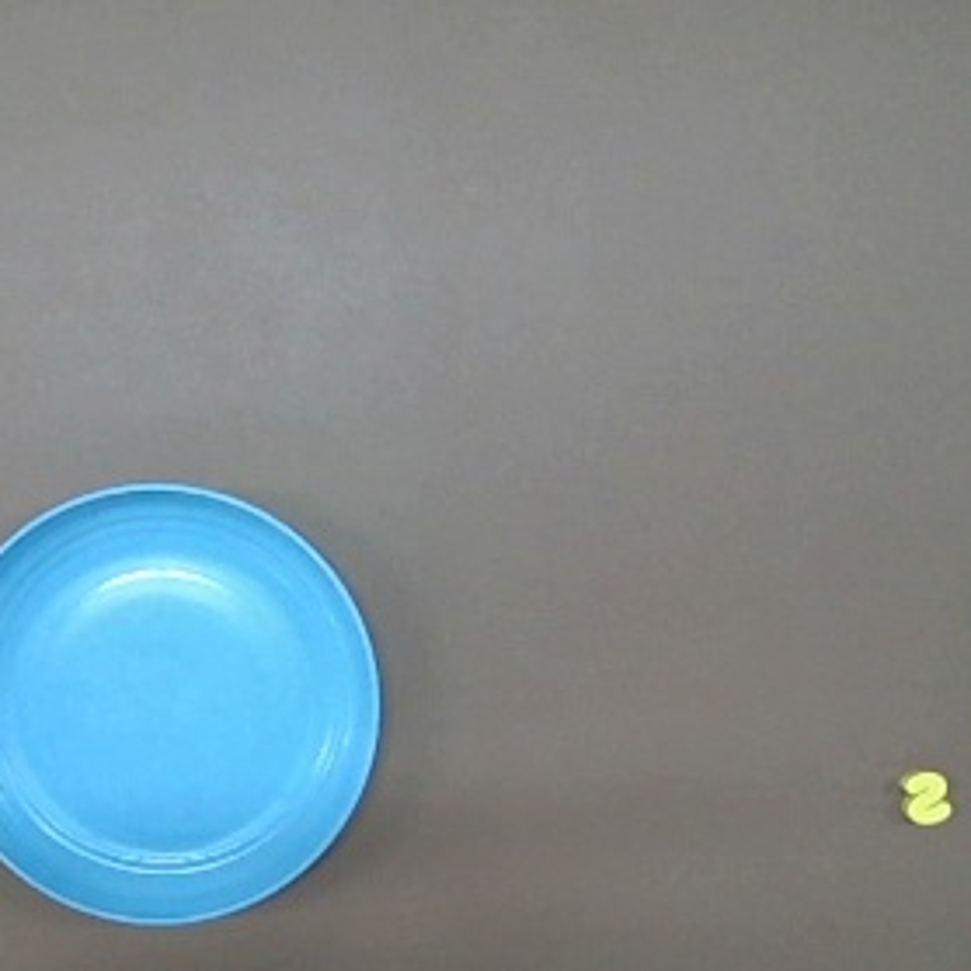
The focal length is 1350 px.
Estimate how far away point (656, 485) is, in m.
0.617
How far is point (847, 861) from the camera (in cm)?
63.0
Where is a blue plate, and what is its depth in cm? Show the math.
Pixel: (158, 673)
Endpoints: (156, 485), (156, 924)
Size in pixels = 924 - 485 = 439 px
Physical size: about 19.7 cm
Distance from the camera = focal length * physical size / size in pixels = 1350 * 19.7 / 439 = 60.6 cm
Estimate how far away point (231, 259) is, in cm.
60.9
